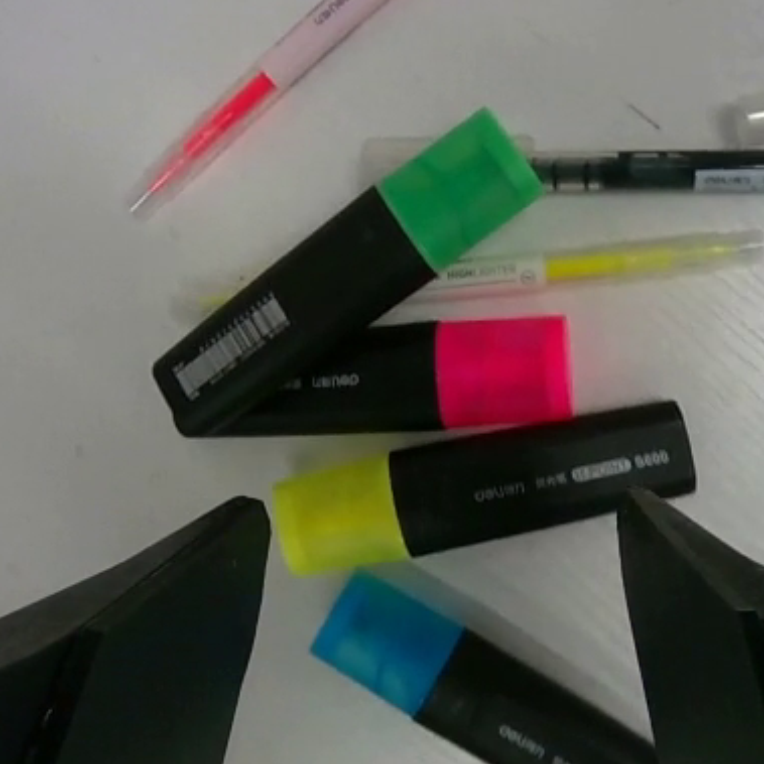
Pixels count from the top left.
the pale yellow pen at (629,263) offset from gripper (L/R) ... right 4.5 centimeters
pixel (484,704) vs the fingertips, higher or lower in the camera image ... lower
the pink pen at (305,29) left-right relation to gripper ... left
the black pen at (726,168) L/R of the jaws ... right
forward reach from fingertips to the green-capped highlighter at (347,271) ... 6.4 centimeters
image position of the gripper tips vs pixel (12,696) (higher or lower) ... higher
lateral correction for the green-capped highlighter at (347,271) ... left
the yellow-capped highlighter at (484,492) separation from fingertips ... 4.6 centimeters
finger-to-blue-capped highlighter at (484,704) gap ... 7.2 centimeters
